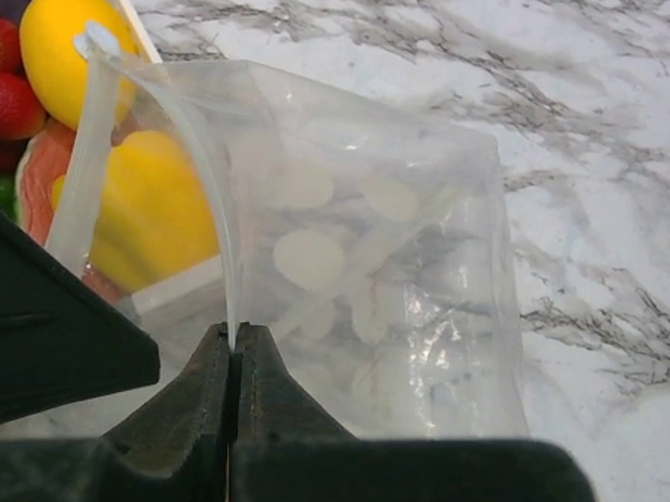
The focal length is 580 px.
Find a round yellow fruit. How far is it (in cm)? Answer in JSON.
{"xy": [57, 15], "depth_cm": 31.4}
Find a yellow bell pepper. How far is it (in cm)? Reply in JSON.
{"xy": [155, 230], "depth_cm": 30.1}
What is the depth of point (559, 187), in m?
0.39
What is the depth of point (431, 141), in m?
0.40
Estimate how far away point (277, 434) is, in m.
0.08
